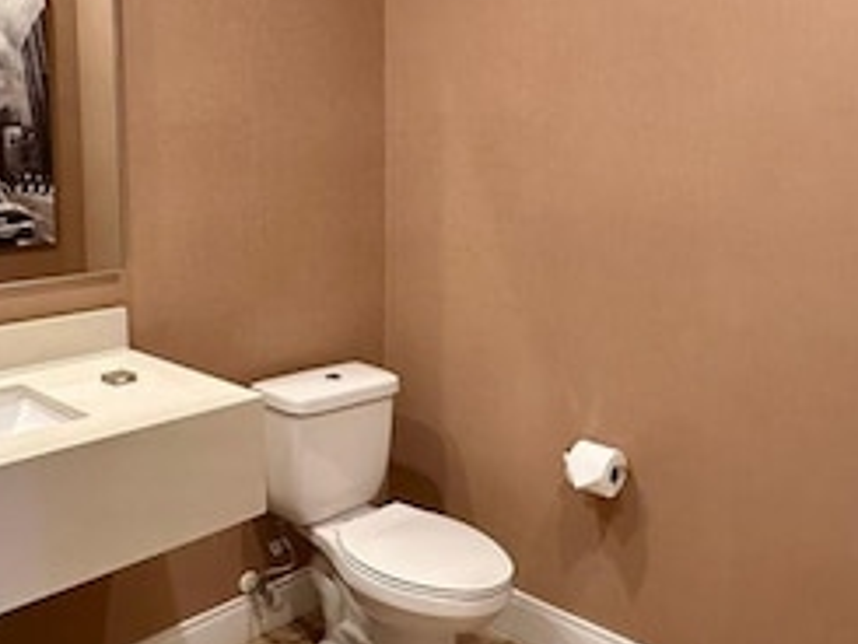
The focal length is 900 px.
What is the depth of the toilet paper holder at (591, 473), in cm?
213.1
